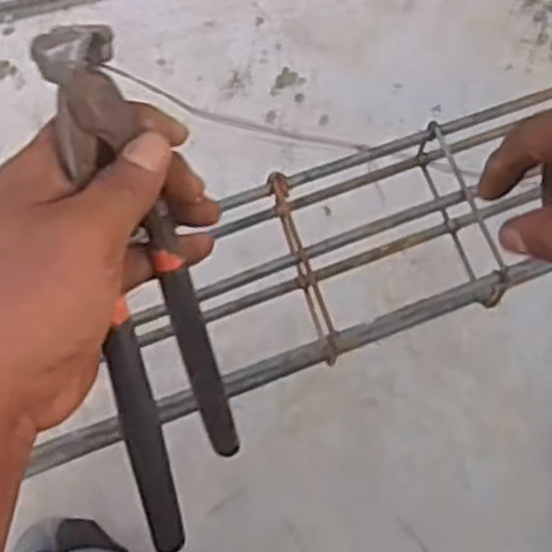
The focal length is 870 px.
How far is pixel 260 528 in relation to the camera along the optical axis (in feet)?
2.87

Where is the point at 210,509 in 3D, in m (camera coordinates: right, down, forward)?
(-0.060, 0.219, 0.878)

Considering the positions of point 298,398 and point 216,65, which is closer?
point 298,398

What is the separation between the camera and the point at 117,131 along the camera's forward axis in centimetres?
34.0

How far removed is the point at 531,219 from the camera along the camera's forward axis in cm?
35.5

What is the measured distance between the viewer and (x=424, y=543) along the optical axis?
855mm

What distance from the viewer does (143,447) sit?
38.6 cm

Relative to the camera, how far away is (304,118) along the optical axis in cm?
98.3

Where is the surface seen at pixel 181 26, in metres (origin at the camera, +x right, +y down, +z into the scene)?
(-0.114, -0.301, 1.030)

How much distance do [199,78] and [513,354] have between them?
47.1 cm

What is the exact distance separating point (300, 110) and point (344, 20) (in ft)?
0.45

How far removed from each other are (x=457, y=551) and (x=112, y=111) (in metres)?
0.64

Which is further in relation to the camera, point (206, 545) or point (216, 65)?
point (216, 65)

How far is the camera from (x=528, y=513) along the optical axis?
0.83 meters

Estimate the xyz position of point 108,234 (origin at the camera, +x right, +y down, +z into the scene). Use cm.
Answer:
(-5.7, -1.5, 30.8)

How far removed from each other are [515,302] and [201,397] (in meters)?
0.54

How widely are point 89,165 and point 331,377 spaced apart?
0.60 m

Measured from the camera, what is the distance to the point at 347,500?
34.58 inches

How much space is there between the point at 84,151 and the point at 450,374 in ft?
2.04

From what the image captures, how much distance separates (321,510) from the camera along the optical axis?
0.88 m
